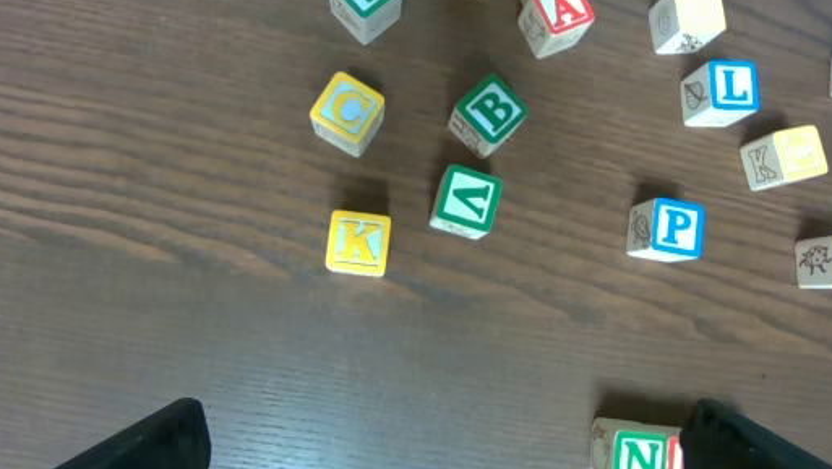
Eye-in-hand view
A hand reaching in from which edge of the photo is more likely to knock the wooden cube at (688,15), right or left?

right

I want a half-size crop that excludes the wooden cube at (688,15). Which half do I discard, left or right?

right

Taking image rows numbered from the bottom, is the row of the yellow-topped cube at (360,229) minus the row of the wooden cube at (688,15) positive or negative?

negative

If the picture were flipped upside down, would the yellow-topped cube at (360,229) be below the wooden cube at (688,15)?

no

